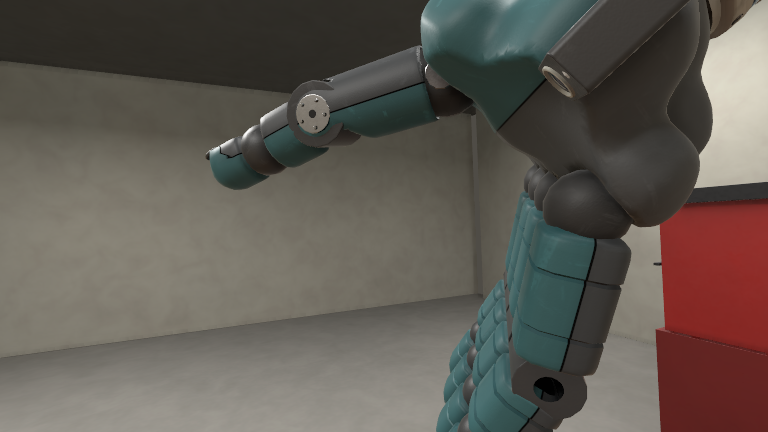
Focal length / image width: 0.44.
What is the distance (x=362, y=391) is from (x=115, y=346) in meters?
3.428

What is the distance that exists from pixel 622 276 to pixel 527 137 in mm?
60

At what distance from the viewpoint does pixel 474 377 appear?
6.50 inches

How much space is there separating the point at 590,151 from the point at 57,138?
5963 millimetres

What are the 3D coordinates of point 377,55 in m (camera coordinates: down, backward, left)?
(-1.984, -4.347, 0.080)

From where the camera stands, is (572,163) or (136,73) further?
(136,73)

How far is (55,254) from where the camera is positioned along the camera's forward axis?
4295mm

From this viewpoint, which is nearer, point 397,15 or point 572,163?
point 572,163

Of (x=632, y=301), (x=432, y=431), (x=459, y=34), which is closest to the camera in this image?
(x=459, y=34)

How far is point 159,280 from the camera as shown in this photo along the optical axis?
471.5 centimetres

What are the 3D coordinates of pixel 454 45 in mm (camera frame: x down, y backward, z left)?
(-59, -121, -24)

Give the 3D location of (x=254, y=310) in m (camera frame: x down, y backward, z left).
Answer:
(1.390, -5.174, 1.905)

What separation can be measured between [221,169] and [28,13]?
485.7 cm

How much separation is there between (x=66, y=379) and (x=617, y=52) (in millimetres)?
4833

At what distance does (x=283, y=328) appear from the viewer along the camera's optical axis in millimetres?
4862

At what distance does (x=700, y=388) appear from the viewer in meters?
1.720

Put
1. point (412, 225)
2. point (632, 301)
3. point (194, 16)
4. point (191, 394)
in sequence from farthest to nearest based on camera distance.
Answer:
point (412, 225) → point (632, 301) → point (194, 16) → point (191, 394)

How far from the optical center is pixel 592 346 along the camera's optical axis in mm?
116

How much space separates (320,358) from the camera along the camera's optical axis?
12.185 ft

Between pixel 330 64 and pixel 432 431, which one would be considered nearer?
pixel 432 431

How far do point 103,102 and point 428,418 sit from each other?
208.64 inches

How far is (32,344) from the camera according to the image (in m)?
4.183

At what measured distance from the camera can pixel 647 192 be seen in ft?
0.324
